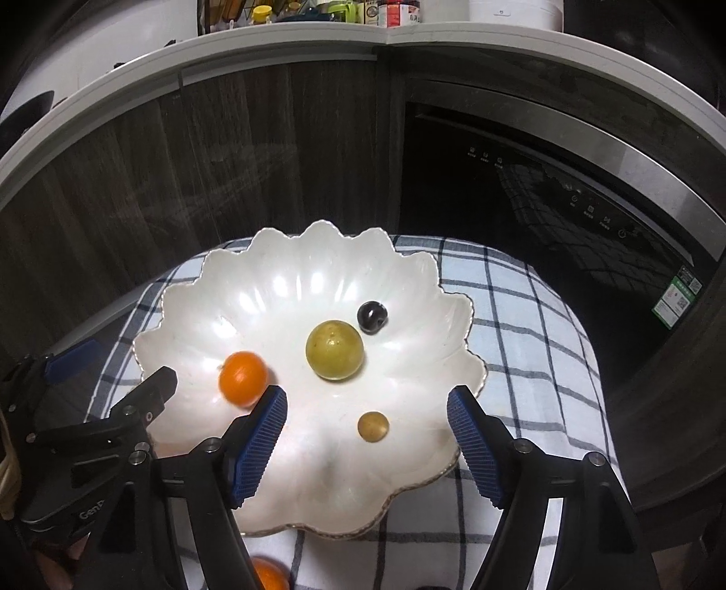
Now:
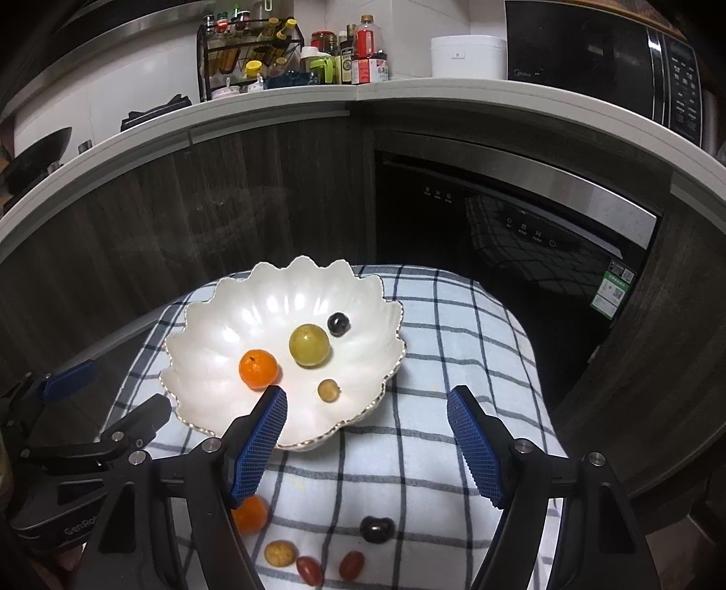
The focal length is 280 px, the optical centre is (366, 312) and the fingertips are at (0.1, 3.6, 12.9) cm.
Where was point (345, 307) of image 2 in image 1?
[380, 293]
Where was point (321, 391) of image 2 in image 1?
[363, 428]
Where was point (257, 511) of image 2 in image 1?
[276, 578]
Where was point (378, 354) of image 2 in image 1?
[432, 366]
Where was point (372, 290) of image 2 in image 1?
[422, 274]
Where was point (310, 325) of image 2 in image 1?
[337, 322]
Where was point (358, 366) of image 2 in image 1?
[403, 381]
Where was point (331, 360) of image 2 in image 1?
[365, 370]
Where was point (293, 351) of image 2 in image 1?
[313, 360]
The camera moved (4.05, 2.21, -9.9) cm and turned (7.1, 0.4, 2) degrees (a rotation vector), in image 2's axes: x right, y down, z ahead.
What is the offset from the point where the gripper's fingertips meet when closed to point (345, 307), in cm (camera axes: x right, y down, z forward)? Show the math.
Same point in image 1: (380, 293)
Lens distortion: small
Without the rotation = (380, 293) rotated by (-7.1, -0.4, -2) degrees = (378, 327)
Disparity in x = 378 - 345 = 33 px
Pixels from centre = 378 - 366 = 12 px
Depth = (focal length * move right - pixels from centre * move ahead) / disparity = (280 * 4.05 - 12 * (-9.9)) / 33 = (1134 - (-118.8)) / 33 = 1252.8 / 33 = 38.0 cm
Right of the camera = (x - centre x) * depth / focal length = (345 - 366) * 38.0 / 280 = -2.9 cm
Down from the camera = (y - centre y) * depth / focal length = (307 - 312) * 38.0 / 280 = -0.7 cm
Offset = (right, down, depth) - fingertips = (-2.9, -0.7, 38.0) - (0.1, 3.6, 12.9) = (-3.0, -4.3, 25.1) cm
Is that point where the fingertips would close? no
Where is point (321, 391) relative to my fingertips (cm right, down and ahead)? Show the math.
Same point in image 1: (363, 428)
Lens distortion: small
Without the rotation = (363, 428) rotated by (-7.1, -0.4, -2) degrees = (366, 471)
Disparity in y = 471 - 391 = 80 px
Pixels from centre = 471 - 312 = 159 px
Depth = (focal length * move down - pixels from centre * move ahead) / disparity = (280 * 2.21 - 159 * (-9.9)) / 80 = (618.8 - (-1574.1)) / 80 = 2192.9 / 80 = 27.4 cm
Right of the camera ≈ -4.5 cm
Down from the camera ≈ 8.0 cm
Offset = (right, down, depth) - fingertips = (-4.5, 8.0, 27.4) - (0.1, 3.6, 12.9) = (-4.6, 4.4, 14.5) cm
Is that point where the fingertips would close? no
